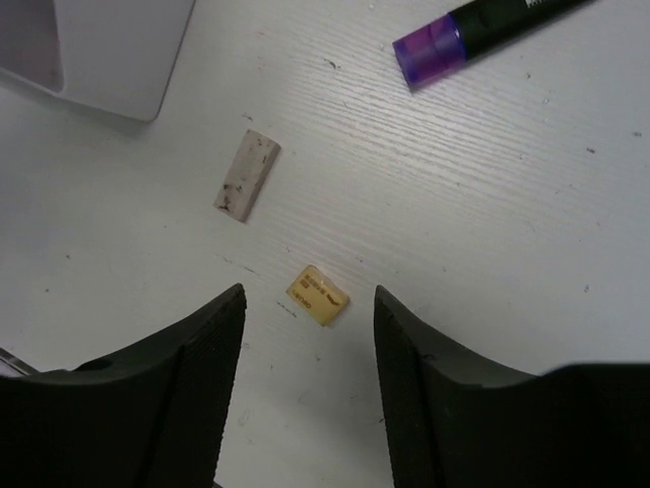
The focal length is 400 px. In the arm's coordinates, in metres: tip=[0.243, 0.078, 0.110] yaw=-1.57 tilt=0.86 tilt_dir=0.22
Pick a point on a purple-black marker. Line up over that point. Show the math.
Purple-black marker: pixel (483, 24)
Spot straight below the gripper: (354, 268)
Offset right in the image: about 0.069 m
Offset up in the image: about 0.130 m
Image right, in the arm's axes = (cos(yaw), sin(yaw)) = (cos(-1.57), sin(-1.57)) = (0.001, -1.000)
Image up, in the arm's axes = (-sin(yaw), cos(yaw)) = (1.000, 0.001)
Move = offset right * image right + offset up * image up = 0.069 * (0.001, -1.000) + 0.130 * (1.000, 0.001) = (0.130, -0.069) m
Target = tip + move = (0.243, 0.078) + (0.130, -0.069) = (0.373, 0.009) m
Distance to move = sqrt(0.130^2 + (-0.069)^2) = 0.147 m
Lined up already (within 0.02 m)? 0.147 >= 0.02, so no
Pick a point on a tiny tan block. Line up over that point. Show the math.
Tiny tan block: pixel (258, 151)
Spot straight below the gripper: (354, 268)
Offset right in the image: about -0.058 m
Offset up in the image: about 0.070 m
Image right, in the arm's axes = (cos(yaw), sin(yaw)) = (cos(-1.57), sin(-1.57)) = (0.001, -1.000)
Image up, in the arm's axes = (-sin(yaw), cos(yaw)) = (1.000, 0.001)
Move = offset right * image right + offset up * image up = -0.058 * (0.001, -1.000) + 0.070 * (1.000, 0.001) = (0.070, 0.058) m
Target = tip + move = (0.243, 0.078) + (0.070, 0.058) = (0.313, 0.136) m
Distance to move = sqrt(0.070^2 + 0.058^2) = 0.091 m
Lined up already (within 0.02 m)? 0.091 >= 0.02, so no
